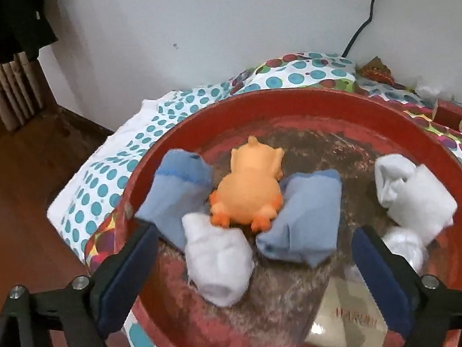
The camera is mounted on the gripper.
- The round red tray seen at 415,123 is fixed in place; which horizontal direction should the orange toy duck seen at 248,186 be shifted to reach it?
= right
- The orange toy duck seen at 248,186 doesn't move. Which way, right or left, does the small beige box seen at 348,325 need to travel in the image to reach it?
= left
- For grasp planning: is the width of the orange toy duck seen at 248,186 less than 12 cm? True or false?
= True
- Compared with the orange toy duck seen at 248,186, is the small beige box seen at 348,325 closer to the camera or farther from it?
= closer
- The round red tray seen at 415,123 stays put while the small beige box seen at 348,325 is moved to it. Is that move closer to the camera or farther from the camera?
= farther
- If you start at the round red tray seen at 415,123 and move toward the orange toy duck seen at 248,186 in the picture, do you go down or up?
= down
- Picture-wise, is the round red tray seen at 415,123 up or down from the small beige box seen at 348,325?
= up
